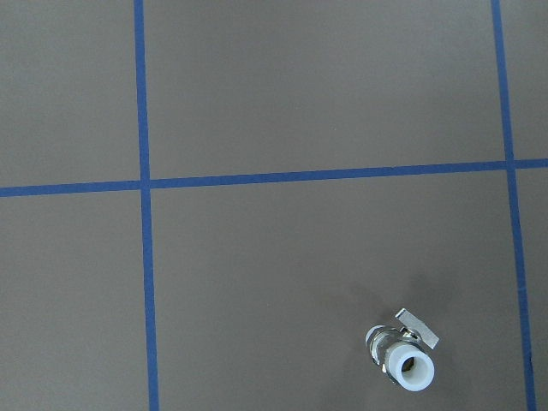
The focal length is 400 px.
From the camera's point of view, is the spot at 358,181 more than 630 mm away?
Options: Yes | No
No
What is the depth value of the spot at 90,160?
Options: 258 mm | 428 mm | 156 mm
428 mm
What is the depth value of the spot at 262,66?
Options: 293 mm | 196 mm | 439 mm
439 mm
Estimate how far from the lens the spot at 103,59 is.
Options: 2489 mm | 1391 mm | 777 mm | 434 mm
434 mm
